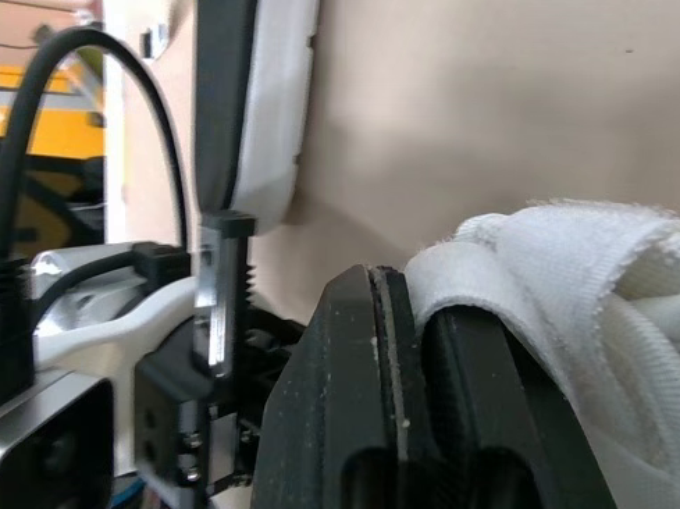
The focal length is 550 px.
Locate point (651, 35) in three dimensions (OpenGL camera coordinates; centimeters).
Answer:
(6.2, 4.4, -10.4)

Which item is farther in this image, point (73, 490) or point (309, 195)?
point (309, 195)

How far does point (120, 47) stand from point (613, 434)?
181 mm

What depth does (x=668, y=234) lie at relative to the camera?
71mm

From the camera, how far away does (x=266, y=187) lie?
22.5 centimetres

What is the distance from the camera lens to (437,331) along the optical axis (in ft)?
0.223

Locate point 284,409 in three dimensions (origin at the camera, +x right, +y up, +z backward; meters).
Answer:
(-0.007, -0.018, -0.065)

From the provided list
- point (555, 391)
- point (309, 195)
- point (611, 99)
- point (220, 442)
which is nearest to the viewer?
point (555, 391)

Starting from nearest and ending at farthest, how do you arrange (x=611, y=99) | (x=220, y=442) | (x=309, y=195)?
1. (x=611, y=99)
2. (x=220, y=442)
3. (x=309, y=195)

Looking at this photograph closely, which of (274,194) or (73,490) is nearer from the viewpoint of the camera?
(73,490)

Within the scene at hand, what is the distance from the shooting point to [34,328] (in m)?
0.141

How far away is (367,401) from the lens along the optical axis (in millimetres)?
58

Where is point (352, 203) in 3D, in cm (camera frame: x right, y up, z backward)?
(0.4, 1.8, -19.3)

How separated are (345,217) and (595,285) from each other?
5.30 inches

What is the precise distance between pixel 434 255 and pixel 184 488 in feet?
0.372

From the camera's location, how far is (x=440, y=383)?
6.4cm

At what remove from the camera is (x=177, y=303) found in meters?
0.184

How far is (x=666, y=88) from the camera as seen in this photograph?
0.102 meters

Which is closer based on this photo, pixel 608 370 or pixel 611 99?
pixel 608 370

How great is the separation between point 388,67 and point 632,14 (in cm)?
8.1

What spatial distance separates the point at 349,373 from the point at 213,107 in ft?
0.614

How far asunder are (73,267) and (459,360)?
0.193 meters

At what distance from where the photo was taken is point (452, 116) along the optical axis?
0.500 ft
